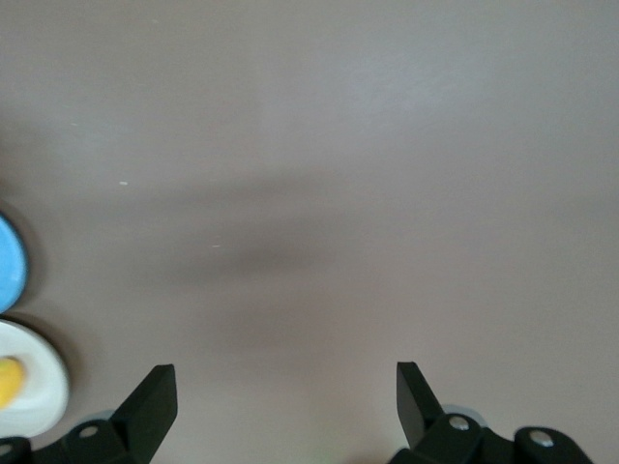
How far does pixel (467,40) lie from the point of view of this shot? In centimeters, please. 46.3 centimeters, roughly.
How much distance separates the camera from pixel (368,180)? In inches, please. 20.4 inches or so.
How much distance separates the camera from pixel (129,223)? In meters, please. The camera is 0.553 meters from pixel (129,223).
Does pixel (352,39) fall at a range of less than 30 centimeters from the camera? No.
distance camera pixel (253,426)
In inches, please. About 25.3 inches from the camera.
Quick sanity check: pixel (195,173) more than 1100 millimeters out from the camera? No.
